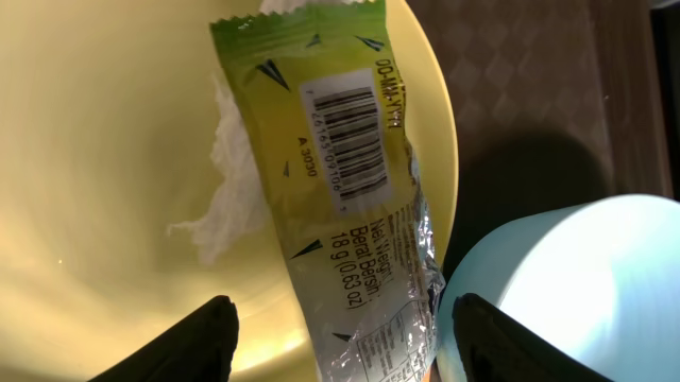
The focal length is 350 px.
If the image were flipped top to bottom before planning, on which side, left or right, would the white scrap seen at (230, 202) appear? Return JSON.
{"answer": "left"}

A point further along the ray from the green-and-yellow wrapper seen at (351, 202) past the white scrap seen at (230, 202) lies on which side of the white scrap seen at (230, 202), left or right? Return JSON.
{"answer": "left"}

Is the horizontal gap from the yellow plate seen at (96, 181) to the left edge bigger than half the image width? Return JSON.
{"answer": "no"}

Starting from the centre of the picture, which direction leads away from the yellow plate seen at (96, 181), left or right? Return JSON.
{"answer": "right"}

